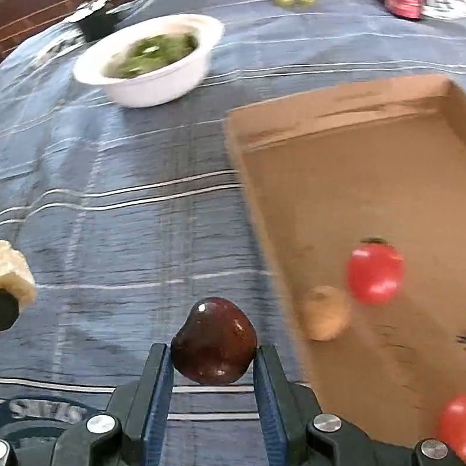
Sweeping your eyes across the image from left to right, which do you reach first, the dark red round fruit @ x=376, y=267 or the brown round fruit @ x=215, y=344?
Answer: The brown round fruit.
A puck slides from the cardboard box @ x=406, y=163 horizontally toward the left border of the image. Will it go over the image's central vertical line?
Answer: Yes.
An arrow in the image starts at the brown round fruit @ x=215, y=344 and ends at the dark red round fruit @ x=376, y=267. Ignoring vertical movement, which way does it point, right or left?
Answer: Right.
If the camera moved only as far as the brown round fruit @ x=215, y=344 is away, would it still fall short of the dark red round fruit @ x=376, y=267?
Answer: Yes.
